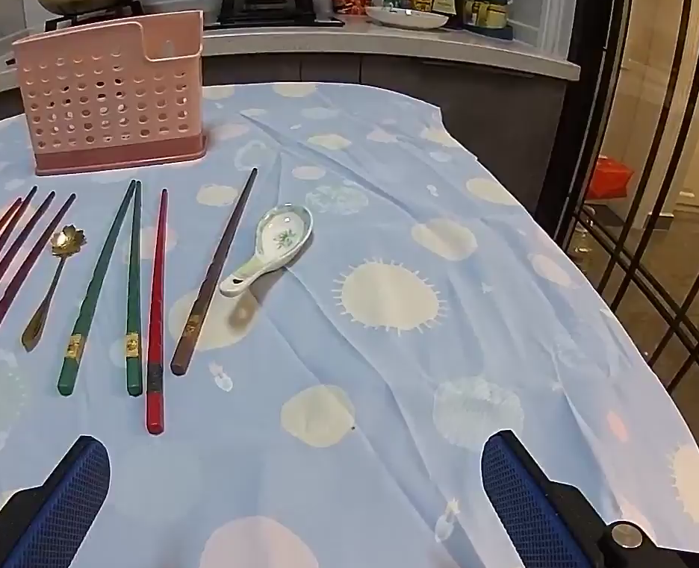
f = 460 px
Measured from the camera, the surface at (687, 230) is 210.6 centimetres away.
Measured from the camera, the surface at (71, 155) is 38.9 centimetres away.
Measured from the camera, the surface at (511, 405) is 22.3 centimetres away.
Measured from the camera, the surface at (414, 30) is 91.8 centimetres away.
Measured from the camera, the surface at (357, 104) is 59.5 centimetres away.
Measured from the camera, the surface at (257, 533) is 16.0 centimetres away.
